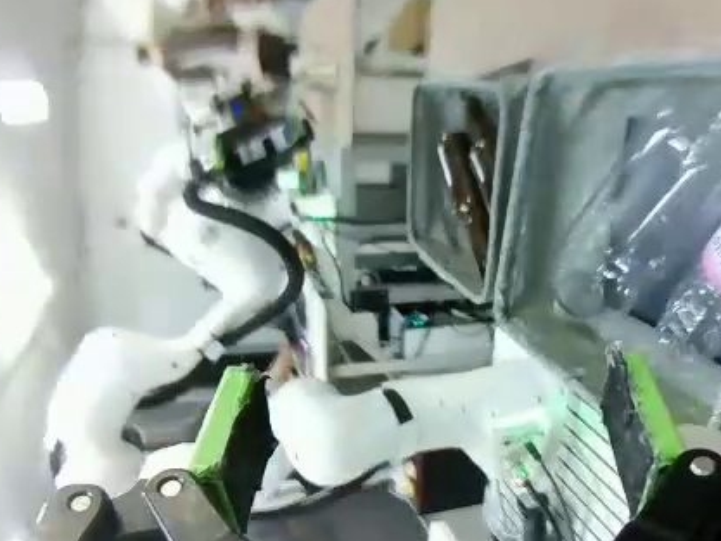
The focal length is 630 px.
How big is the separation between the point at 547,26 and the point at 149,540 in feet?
2.092

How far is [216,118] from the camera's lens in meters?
0.796

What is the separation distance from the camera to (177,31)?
15.574 ft

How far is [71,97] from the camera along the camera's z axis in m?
4.456

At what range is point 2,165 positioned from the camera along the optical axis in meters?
3.303

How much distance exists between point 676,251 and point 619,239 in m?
0.071

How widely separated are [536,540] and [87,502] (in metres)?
0.950

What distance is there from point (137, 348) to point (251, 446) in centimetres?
76.6

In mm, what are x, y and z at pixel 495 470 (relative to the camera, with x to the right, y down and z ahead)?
(208, 320, 949)

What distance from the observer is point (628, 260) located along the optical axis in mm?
498

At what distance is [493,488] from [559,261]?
2.150ft

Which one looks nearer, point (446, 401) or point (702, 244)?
point (702, 244)

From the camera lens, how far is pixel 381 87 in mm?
2563

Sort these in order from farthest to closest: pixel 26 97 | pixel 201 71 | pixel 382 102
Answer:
pixel 201 71 → pixel 26 97 → pixel 382 102

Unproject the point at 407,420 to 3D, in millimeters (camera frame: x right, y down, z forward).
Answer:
(64, 213, 873)

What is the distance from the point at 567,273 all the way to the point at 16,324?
3.576 m

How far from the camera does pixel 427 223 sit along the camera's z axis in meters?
0.840

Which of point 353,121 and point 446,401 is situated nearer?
point 446,401

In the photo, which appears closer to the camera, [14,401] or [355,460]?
[355,460]

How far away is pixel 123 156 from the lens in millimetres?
4845

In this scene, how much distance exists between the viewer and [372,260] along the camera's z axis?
248.8 cm

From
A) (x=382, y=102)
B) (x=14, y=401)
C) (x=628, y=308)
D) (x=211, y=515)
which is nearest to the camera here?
(x=211, y=515)

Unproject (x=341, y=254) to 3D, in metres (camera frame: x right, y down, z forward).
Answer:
(-0.069, -0.055, 2.252)
